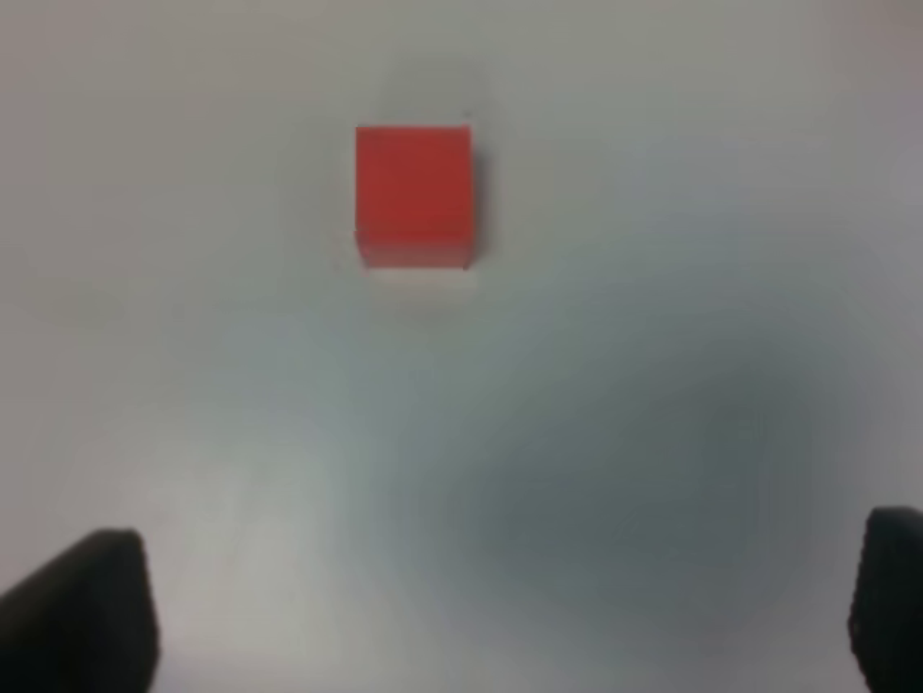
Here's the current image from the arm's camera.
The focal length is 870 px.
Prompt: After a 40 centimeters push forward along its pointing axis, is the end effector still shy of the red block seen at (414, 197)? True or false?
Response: False

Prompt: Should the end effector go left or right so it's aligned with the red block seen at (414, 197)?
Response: left

